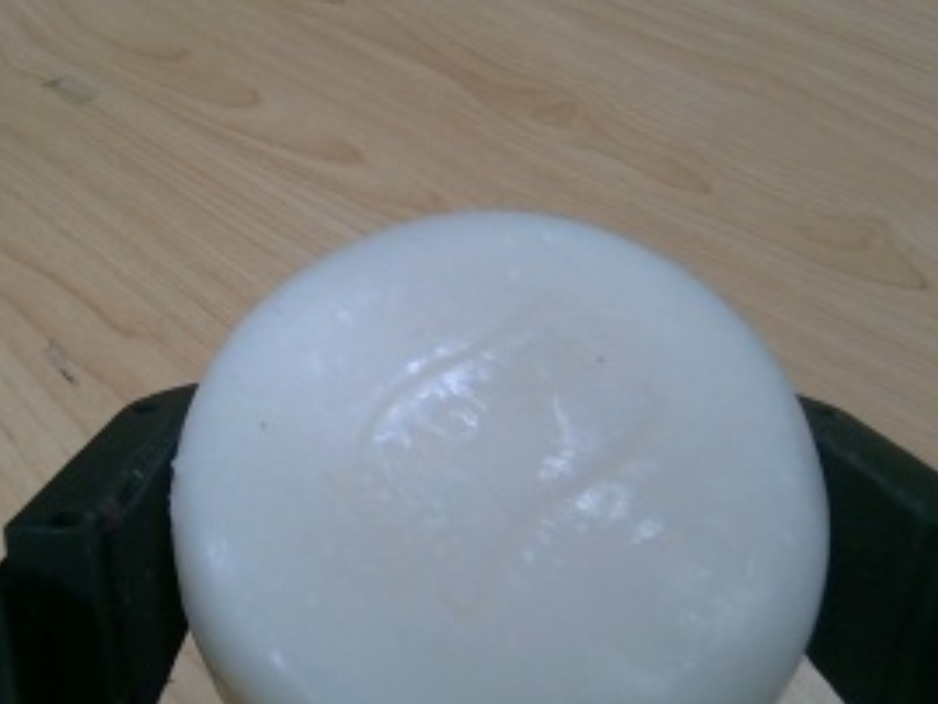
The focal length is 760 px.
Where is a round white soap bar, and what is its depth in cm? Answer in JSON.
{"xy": [500, 503], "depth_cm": 7.0}
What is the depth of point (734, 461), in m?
0.073
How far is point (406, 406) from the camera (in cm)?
7.4
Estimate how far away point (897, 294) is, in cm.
21.3
